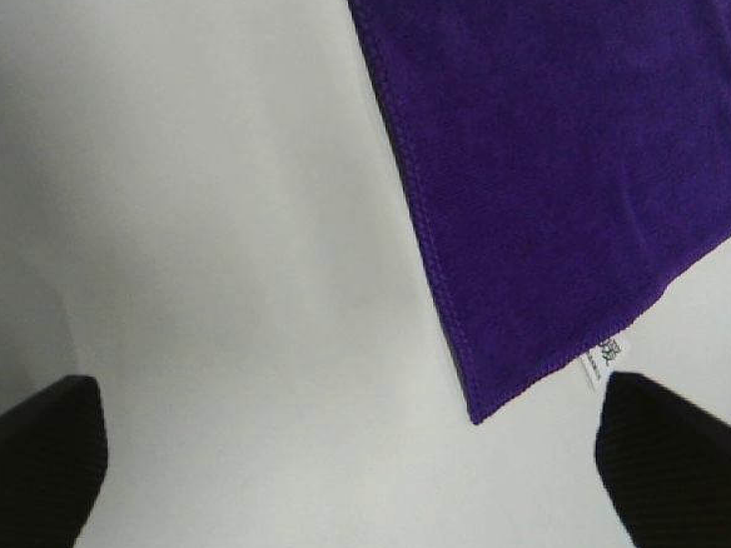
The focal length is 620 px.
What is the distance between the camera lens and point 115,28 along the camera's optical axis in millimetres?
122

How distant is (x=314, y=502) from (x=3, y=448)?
0.292 feet

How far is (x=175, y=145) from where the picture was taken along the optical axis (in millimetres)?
131

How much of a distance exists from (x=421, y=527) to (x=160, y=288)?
0.347 ft

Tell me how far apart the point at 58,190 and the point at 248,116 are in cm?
4.3

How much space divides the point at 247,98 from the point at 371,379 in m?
0.08

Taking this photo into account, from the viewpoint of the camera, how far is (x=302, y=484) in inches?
6.22

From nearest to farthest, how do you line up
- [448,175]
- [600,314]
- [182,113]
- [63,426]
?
[63,426], [182,113], [448,175], [600,314]

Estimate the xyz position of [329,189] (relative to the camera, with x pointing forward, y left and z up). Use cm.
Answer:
(15.4, 0.9, 2.1)

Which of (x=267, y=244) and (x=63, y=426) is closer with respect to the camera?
(x=63, y=426)

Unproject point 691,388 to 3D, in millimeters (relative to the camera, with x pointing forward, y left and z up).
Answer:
(274, -141, -49)

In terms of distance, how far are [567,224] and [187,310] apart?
5.42 inches

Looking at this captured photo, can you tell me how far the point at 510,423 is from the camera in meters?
0.20

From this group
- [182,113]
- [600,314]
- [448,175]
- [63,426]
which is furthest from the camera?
[600,314]

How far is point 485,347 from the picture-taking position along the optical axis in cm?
19.4

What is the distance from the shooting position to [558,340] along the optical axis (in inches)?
8.37

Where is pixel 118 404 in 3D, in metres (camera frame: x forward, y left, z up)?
(0.130, 0.052, -0.027)

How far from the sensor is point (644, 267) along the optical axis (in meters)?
0.24

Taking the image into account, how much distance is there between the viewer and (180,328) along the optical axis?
0.14 meters

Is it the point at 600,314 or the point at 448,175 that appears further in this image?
the point at 600,314

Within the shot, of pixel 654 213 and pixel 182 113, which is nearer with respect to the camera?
pixel 182 113

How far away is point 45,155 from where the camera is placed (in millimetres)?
118

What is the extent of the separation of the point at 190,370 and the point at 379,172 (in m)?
0.07
